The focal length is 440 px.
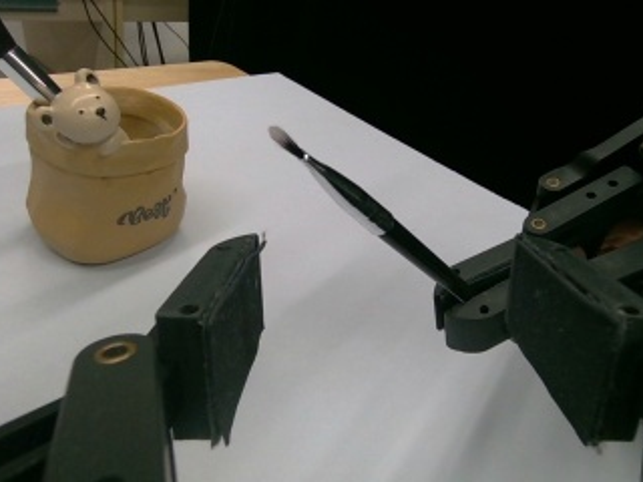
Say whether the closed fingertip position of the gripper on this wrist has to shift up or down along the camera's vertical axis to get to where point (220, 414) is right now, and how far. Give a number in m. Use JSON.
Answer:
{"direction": "down", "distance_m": 0.021}

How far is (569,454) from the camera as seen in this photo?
229 millimetres

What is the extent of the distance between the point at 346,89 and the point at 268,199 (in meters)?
0.83

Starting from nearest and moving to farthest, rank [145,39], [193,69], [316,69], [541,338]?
1. [541,338]
2. [193,69]
3. [316,69]
4. [145,39]

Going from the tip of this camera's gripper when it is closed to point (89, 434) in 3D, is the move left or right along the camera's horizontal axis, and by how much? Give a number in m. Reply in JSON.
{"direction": "left", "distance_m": 0.041}

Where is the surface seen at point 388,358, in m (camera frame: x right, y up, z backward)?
(0.039, -0.068, -0.252)

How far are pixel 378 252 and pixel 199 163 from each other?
0.17m

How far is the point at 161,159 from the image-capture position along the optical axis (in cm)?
23.9

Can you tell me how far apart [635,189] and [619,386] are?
0.393 feet

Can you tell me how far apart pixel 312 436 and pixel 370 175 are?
27.2 cm

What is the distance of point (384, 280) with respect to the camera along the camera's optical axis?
0.31 m

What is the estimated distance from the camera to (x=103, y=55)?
4.856 feet

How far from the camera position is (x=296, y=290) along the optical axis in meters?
0.28

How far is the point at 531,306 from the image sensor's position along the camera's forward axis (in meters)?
0.09

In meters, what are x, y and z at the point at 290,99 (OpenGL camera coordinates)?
(-0.037, 0.169, -0.523)

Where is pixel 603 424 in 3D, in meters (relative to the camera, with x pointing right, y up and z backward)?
(0.046, -0.030, -0.069)

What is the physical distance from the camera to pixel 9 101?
0.40 meters

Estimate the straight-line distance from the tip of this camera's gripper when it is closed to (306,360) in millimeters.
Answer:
140

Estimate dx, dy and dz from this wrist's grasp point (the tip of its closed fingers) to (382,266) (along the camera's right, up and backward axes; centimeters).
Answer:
(3.1, -1.1, -20.5)

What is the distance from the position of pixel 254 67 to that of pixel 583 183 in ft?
4.16

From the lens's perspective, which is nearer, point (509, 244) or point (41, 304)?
point (509, 244)

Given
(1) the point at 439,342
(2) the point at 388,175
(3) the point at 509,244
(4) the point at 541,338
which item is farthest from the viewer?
(2) the point at 388,175

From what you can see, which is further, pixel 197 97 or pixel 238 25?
pixel 238 25

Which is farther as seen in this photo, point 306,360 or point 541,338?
point 306,360

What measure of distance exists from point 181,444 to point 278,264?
5.12 inches

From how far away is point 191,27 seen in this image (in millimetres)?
1391

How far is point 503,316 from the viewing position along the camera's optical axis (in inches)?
5.32
